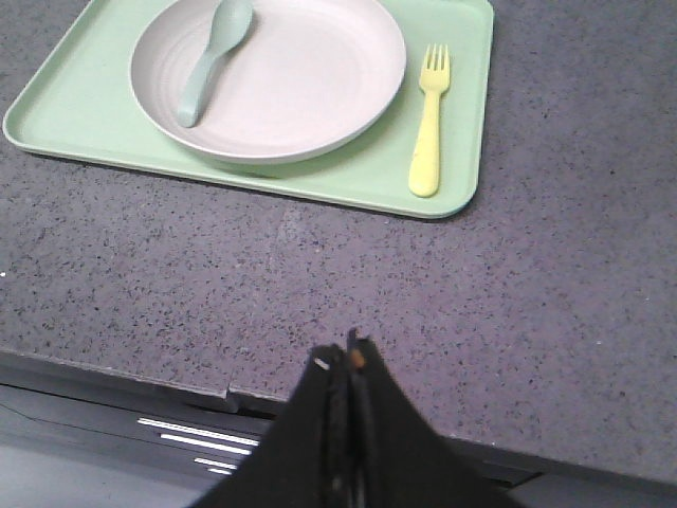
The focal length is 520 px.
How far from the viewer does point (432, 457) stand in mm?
71

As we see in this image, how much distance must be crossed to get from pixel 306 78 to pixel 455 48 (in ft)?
0.454

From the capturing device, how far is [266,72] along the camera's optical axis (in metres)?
0.456

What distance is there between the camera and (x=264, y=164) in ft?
1.322

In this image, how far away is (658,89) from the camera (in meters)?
0.440

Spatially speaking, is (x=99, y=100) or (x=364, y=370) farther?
(x=99, y=100)

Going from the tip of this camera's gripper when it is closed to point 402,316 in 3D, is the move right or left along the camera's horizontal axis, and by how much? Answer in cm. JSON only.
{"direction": "right", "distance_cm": 4.1}

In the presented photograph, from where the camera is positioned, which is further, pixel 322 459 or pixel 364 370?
pixel 364 370

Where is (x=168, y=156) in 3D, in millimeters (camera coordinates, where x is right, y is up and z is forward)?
(-130, 67, 408)

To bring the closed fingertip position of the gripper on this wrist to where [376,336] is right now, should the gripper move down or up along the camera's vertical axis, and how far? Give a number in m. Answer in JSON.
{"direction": "down", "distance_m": 0.028}

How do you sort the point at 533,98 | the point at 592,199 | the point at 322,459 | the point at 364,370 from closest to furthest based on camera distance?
the point at 322,459, the point at 364,370, the point at 592,199, the point at 533,98

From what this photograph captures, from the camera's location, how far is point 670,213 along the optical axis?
1.231 ft

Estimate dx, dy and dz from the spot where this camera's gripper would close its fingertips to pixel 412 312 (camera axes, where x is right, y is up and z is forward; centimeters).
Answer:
(4.7, -1.4, 22.2)

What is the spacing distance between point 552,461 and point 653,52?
37.3 centimetres

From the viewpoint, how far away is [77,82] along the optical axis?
0.454 meters

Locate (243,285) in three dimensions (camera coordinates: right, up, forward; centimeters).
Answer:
(-6.2, -2.9, 35.2)

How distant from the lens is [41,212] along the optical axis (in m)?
0.385

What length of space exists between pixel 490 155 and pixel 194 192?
0.754 feet

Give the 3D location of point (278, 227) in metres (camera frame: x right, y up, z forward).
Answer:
(-0.041, 0.011, 0.376)

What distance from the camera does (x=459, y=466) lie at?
69 millimetres

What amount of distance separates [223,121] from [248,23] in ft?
0.367

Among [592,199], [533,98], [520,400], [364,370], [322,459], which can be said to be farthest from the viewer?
[533,98]

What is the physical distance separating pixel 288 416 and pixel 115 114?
41.2 centimetres

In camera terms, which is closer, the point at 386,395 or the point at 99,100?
the point at 386,395

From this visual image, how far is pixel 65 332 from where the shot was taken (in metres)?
0.335

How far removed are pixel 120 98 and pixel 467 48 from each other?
30.6 centimetres

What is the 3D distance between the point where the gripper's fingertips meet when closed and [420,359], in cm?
21.6
